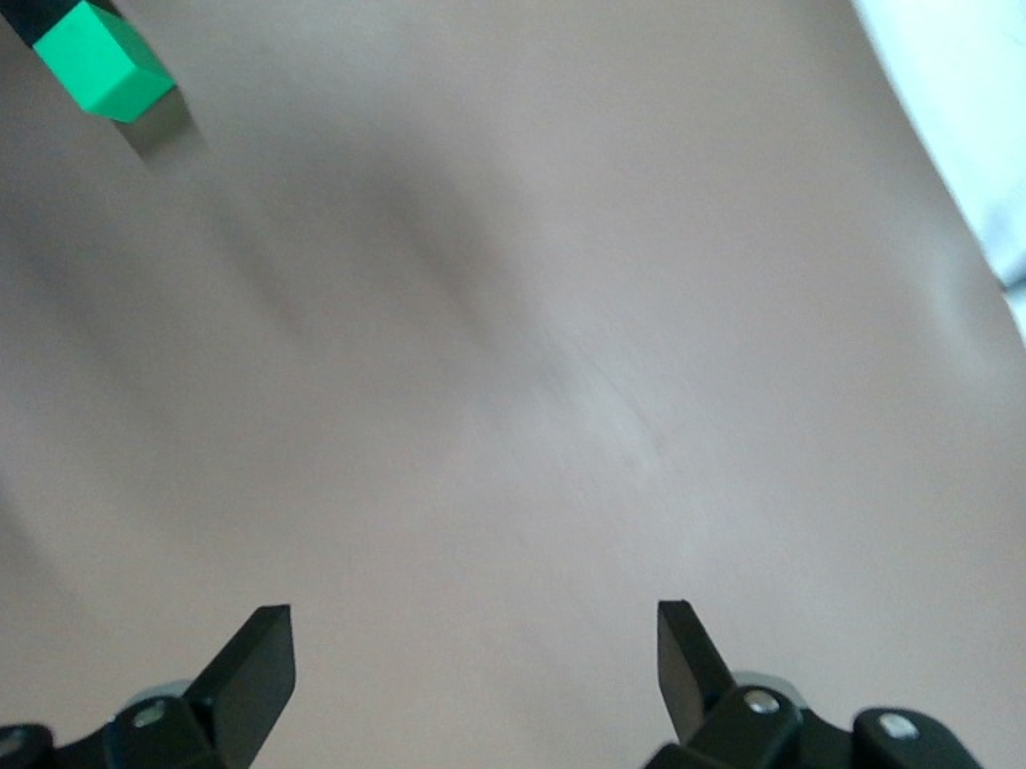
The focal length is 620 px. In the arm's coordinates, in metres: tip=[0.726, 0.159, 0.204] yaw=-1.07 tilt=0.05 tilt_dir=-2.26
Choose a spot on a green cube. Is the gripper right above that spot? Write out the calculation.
Green cube: at (100, 60)
Going straight down, the gripper lands at: (488, 435)
Error right in the image ≈ -0.175 m
Error up in the image ≈ 0.191 m
Image right, in the arm's axes = (cos(yaw), sin(yaw)) = (cos(-1.07), sin(-1.07)) = (0.480, -0.877)
Image up, in the arm's axes = (-sin(yaw), cos(yaw)) = (0.877, 0.480)
Move = error right × image right + error up × image up = -0.175 × (0.480, -0.877) + 0.191 × (0.877, 0.480) = (0.084, 0.245) m
New position = tip + move = (0.726, 0.159) + (0.084, 0.245) = (0.810, 0.404) m
Distance to move = √(0.084² + 0.245²) = 0.259 m
Lined up (within 0.02 m)? 0.259 ≥ 0.02, so no
